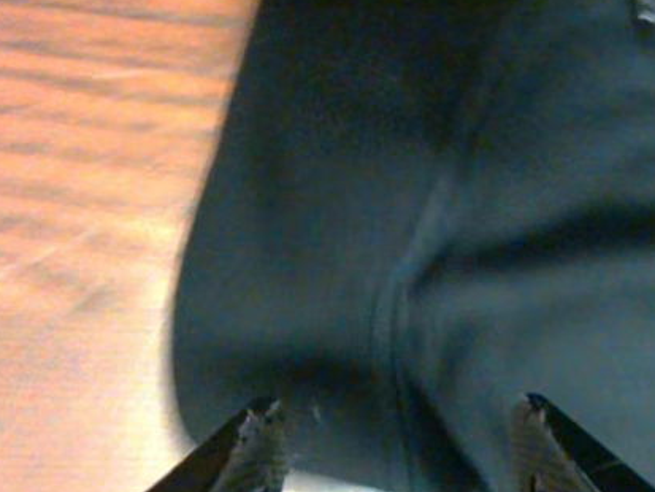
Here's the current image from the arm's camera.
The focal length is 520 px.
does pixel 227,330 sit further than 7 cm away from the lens Yep.
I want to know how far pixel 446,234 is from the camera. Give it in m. Depth: 0.163 m.
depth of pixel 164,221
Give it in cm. Somewhere near 16.8 cm.
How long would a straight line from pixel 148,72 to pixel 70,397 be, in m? Just about 0.110 m.
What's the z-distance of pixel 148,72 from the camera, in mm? Approximately 158 mm.
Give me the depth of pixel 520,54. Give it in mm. Roughly 150 mm from the viewpoint.
